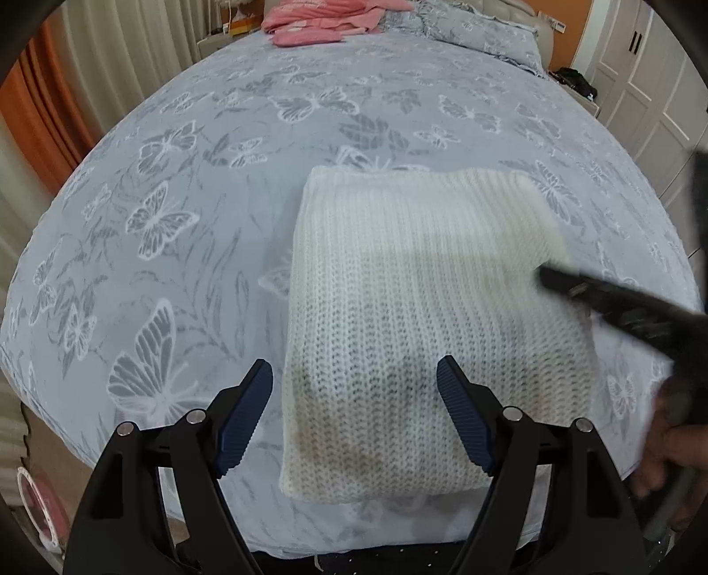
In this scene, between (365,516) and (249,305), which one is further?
(249,305)

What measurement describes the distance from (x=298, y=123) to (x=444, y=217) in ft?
0.940

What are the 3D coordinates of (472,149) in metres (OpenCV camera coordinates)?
(0.172, -0.201, 0.331)

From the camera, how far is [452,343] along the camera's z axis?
0.429 feet

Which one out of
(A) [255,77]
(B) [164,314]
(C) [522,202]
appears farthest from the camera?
(A) [255,77]

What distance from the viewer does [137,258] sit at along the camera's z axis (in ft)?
0.727

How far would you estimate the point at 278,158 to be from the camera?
0.293 meters

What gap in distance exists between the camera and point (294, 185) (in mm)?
271

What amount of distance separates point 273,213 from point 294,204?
0.024 meters

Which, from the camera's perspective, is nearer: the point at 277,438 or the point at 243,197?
the point at 277,438

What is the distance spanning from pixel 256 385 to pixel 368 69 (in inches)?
26.92

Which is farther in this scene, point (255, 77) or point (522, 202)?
point (255, 77)

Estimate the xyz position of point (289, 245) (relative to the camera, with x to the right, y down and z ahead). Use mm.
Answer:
(-56, -38, 235)

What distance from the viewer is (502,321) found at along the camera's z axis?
133mm

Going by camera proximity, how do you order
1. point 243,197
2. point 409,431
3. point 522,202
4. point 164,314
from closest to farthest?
point 409,431, point 522,202, point 164,314, point 243,197

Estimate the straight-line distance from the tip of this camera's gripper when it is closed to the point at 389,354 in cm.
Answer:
1.8

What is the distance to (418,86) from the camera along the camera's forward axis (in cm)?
44.3

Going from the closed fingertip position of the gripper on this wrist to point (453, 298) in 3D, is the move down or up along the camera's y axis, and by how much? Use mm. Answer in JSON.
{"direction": "up", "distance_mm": 29}

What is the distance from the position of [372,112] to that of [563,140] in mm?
474

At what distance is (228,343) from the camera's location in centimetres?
19.2

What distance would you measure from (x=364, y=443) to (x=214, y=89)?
2.243 feet

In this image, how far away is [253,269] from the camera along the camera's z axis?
22.3 cm

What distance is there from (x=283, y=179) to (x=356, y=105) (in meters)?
0.222

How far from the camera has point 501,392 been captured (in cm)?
11.7

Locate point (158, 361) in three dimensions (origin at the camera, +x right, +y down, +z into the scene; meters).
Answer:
(-0.163, 0.061, 0.179)

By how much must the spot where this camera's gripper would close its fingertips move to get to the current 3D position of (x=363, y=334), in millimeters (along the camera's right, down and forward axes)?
(5, -12, 5)

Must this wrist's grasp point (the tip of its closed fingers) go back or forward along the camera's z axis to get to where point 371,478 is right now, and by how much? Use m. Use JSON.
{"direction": "back", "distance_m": 0.019}
